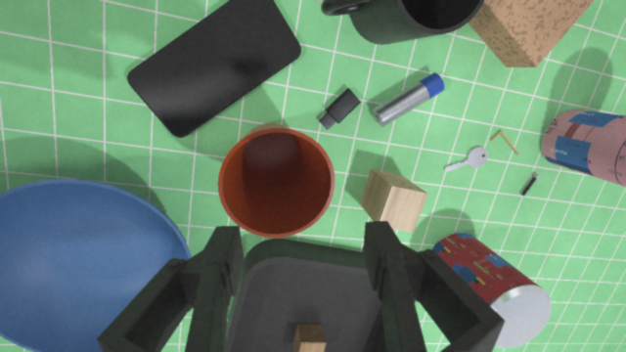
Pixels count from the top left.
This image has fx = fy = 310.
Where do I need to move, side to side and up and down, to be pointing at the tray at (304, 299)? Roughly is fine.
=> 0 cm right, 20 cm down
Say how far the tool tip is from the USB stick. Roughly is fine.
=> about 18 cm
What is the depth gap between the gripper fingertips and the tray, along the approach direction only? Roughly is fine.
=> about 14 cm
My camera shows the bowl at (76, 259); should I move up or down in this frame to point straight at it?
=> down
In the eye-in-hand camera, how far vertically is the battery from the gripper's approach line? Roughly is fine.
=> 3 cm up
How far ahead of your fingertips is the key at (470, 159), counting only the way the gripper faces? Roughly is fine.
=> about 19 cm
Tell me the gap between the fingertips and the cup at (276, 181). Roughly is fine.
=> about 16 cm
